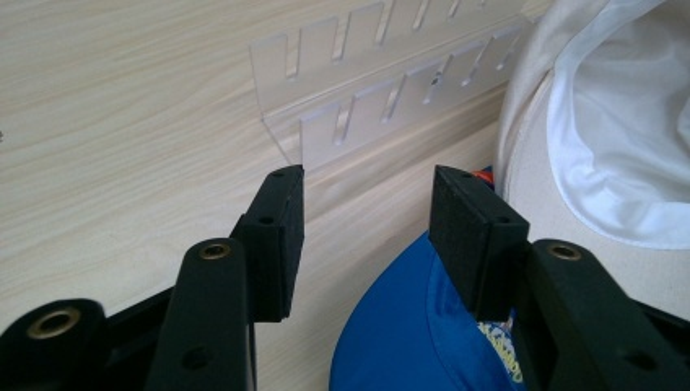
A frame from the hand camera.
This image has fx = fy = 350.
Question: Which is farther away in this picture, the white cap @ [604, 163] or the spot at pixel [176, 36]?
Answer: The spot at pixel [176, 36]

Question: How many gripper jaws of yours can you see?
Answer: Two jaws.

Question: In this image, is the spot at pixel [8, 116] over 40 cm away from the camera?
Answer: No

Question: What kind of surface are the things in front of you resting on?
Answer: They are on a pale surface with a wood-grain pattern.

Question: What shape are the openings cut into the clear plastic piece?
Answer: They are long, narrow slots.

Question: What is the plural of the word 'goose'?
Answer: The plural of 'goose' is 'geese'.

